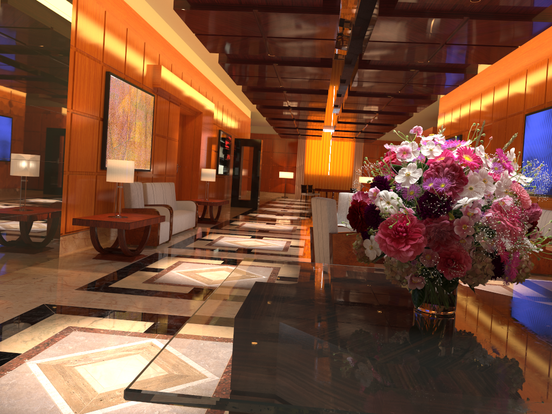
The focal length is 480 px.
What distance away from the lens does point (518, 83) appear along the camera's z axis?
9101 mm

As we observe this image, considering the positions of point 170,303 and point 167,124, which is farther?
point 167,124

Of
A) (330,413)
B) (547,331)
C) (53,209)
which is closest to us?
(330,413)

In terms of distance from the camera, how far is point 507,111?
31.3 ft

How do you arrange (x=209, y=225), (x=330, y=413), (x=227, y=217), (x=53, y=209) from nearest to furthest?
(x=330, y=413)
(x=53, y=209)
(x=209, y=225)
(x=227, y=217)

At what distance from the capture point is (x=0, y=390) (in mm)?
2447

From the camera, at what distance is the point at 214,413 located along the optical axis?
7.70 ft

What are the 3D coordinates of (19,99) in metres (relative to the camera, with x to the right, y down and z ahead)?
(-2.68, -0.92, 4.99)

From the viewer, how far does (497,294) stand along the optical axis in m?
2.02

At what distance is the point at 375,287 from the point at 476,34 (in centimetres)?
561

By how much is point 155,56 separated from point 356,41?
13.8ft

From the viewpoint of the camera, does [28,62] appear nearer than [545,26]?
Yes

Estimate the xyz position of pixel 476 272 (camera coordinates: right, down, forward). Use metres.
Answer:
(0.62, 0.26, 1.47)

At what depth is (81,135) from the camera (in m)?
6.46

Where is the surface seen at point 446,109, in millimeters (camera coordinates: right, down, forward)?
(5087, -2348, 14243)

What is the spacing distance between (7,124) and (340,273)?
410 cm

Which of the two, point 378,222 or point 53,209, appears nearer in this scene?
point 378,222

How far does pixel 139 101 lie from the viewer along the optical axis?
27.3ft

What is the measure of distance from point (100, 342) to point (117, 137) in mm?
4850

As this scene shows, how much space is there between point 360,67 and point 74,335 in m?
7.12

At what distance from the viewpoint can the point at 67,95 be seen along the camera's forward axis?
593 cm

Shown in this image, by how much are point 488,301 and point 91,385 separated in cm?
205

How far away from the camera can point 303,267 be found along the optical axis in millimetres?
2339
